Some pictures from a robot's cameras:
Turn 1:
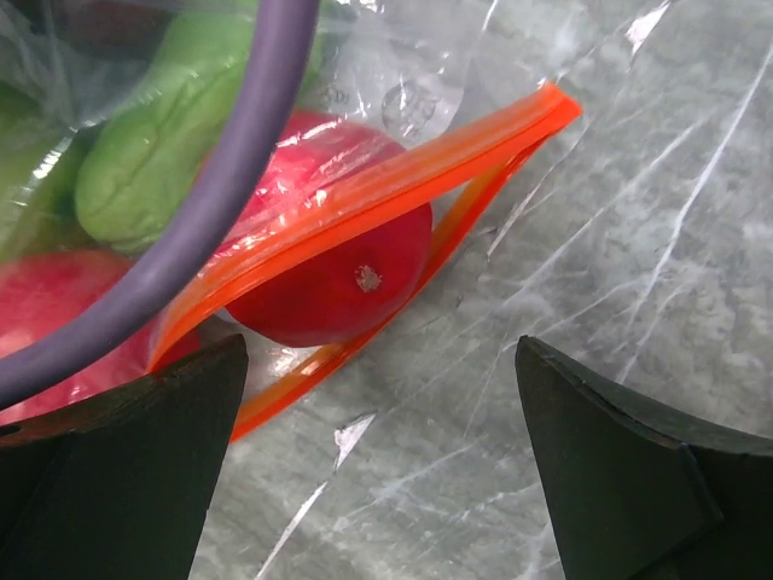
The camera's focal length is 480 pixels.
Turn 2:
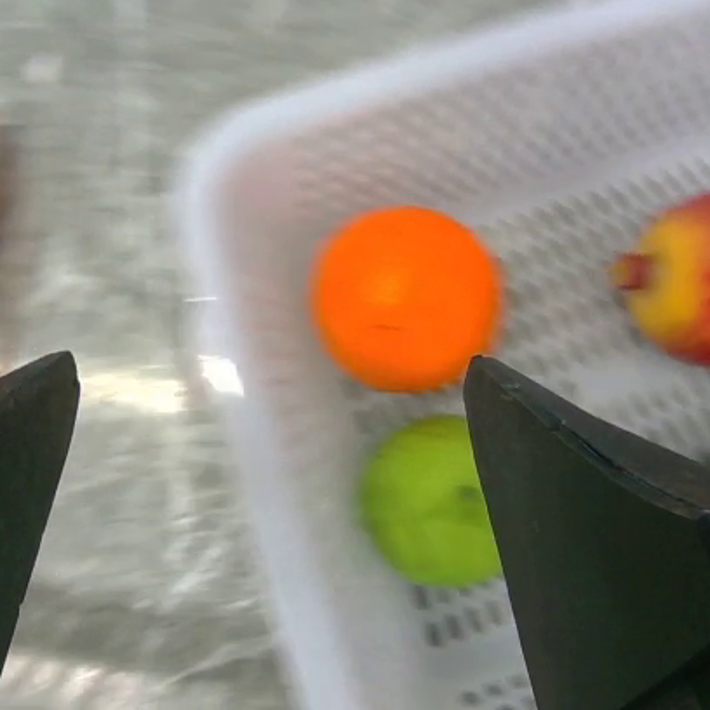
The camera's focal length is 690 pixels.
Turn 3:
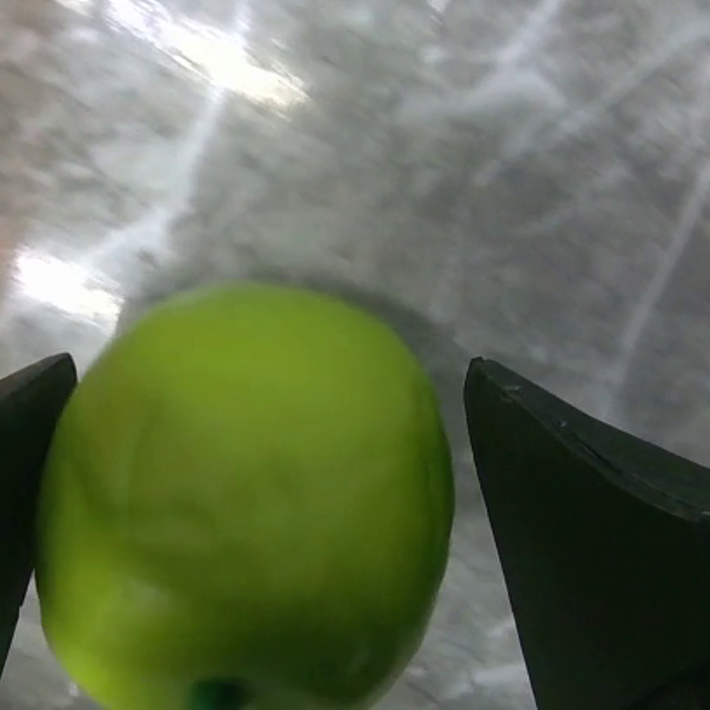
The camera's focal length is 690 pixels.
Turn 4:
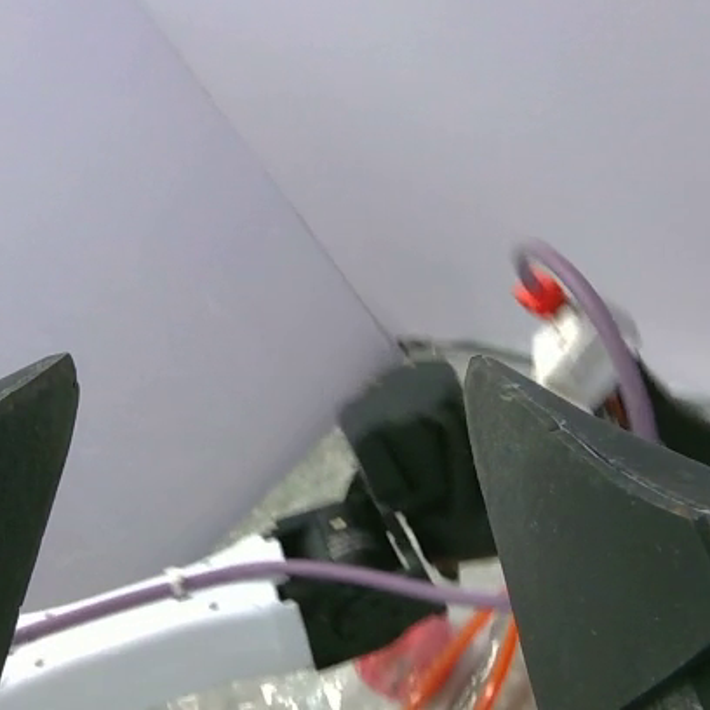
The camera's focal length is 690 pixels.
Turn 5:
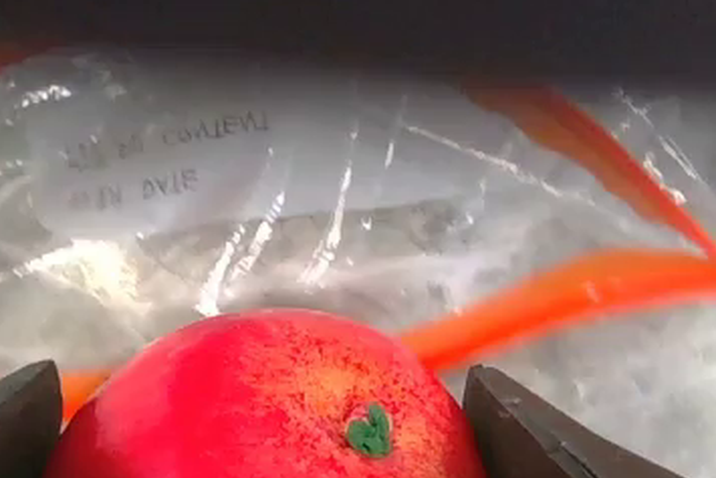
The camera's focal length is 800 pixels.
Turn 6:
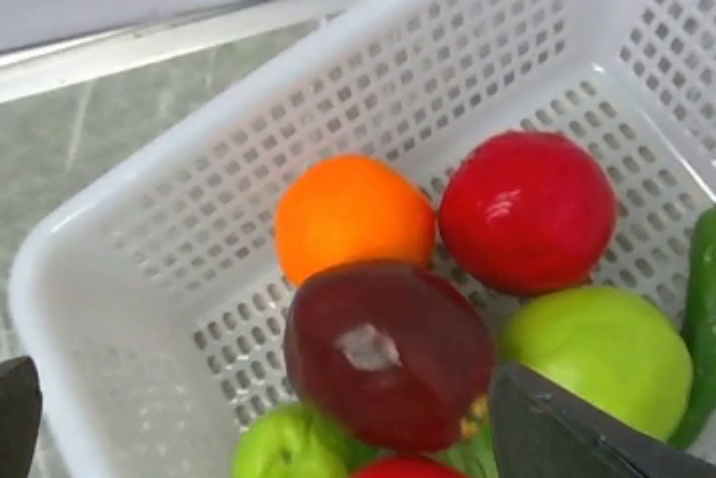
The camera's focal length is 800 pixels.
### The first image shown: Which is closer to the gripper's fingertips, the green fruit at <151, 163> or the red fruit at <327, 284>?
The red fruit

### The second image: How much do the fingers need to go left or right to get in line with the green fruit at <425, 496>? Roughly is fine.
5 cm right

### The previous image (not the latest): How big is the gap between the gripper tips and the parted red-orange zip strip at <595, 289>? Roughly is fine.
Around 7 cm

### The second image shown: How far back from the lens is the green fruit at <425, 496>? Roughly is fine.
Around 24 cm

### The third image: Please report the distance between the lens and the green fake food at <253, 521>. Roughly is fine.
Around 10 cm

